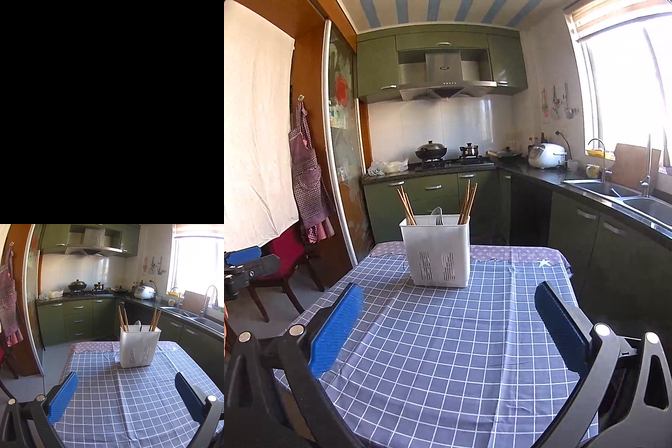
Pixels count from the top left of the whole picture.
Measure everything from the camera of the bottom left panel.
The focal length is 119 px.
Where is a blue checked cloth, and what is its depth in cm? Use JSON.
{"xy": [127, 407], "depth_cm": 30.1}
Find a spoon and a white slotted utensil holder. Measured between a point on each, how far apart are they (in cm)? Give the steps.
Spoon: at (137, 325), depth: about 44.3 cm
White slotted utensil holder: at (140, 347), depth: about 42.3 cm
Gap in the image plane: about 8.2 cm
Depth gap = 44.3 - 42.3 = 2.0 cm
Straight-line distance = sqrt(gap in the image plane^2 + depth gap^2) = sqrt(8.2^2 + 2.0^2) = 8.4 cm
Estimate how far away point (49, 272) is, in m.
1.48
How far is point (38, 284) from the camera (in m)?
1.38
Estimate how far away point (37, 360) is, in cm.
104.6
